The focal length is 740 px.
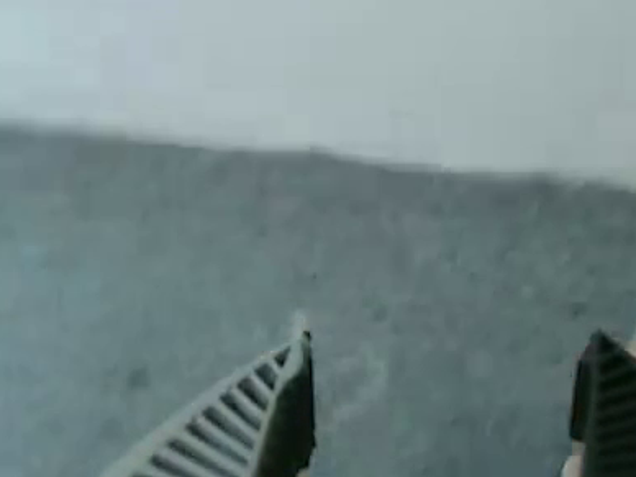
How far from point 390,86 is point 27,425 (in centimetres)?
27.7

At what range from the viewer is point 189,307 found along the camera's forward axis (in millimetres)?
390

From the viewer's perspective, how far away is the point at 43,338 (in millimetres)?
385

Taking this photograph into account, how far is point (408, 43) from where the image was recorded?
437 millimetres

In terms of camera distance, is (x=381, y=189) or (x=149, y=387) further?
(x=381, y=189)

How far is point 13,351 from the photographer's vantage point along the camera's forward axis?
15.01 inches

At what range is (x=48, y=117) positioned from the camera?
52.8cm

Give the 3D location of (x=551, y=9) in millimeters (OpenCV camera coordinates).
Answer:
(130, -128, 401)

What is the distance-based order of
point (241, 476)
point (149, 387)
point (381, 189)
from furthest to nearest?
point (381, 189), point (149, 387), point (241, 476)

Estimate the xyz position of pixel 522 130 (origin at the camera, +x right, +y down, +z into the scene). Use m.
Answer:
(0.129, -0.068, 0.456)

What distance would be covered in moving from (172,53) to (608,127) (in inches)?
11.04

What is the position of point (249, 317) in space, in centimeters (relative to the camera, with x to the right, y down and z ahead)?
(-3.4, 4.0, 38.3)

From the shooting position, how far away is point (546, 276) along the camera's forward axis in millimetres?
391

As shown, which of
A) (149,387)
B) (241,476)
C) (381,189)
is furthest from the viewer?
(381,189)

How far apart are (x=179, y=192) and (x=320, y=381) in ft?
0.54

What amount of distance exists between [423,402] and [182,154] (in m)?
0.23

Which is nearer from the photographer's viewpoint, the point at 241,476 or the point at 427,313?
the point at 241,476

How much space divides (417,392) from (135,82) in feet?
0.97

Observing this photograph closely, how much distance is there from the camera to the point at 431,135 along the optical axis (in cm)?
47.8

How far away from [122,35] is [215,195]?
124 millimetres

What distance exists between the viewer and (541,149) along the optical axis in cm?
46.0

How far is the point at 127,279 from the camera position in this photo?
40.7cm
